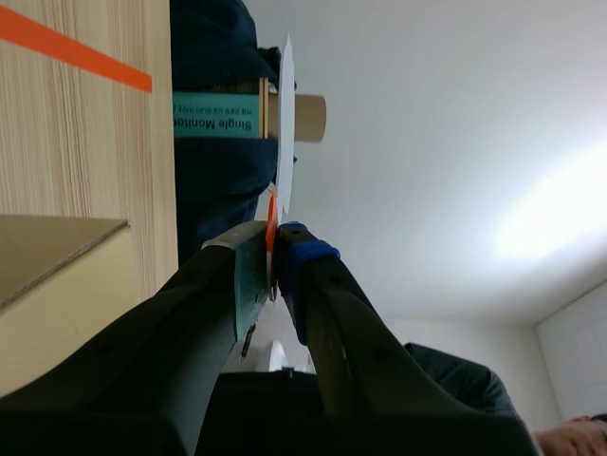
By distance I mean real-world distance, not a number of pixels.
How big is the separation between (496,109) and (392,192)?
1.518 ft

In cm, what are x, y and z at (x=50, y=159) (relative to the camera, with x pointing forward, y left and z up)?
(26.7, 18.9, 4.9)

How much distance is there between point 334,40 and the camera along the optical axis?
947 mm

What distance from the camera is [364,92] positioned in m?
1.065

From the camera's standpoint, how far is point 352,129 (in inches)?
46.49

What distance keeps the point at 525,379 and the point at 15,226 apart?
2724 millimetres

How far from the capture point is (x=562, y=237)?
1546mm

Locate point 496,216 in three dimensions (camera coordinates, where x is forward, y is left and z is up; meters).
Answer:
(1.472, -0.746, 0.039)

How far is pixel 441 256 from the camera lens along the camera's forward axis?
1.767 m

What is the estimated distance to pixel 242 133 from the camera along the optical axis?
57.7 centimetres

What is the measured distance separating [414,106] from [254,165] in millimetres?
697

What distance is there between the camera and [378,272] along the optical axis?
195.4 centimetres

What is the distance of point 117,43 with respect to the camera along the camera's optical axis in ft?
1.139

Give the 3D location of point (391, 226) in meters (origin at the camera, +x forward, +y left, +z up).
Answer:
(1.598, -0.351, -0.003)

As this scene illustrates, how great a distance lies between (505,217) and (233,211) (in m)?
1.240

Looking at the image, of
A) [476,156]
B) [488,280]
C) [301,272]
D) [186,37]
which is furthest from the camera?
[488,280]

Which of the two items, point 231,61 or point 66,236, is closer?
point 66,236

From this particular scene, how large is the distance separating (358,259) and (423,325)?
3.035 feet

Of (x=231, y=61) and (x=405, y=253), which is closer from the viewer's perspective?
(x=231, y=61)

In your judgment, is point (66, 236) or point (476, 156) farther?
point (476, 156)

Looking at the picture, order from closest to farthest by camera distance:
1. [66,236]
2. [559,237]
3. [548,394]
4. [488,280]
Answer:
[66,236]
[559,237]
[488,280]
[548,394]

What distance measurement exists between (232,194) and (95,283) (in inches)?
17.57

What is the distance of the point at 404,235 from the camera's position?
64.81 inches
